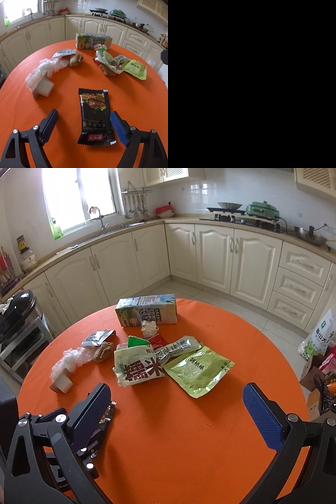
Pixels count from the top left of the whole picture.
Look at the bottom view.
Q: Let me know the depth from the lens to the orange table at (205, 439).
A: 17.0 cm.
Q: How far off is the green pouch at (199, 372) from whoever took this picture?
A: 22.5 cm.
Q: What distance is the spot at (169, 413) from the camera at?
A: 20.5 cm.
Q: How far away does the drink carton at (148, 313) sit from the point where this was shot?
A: 31.3 cm.
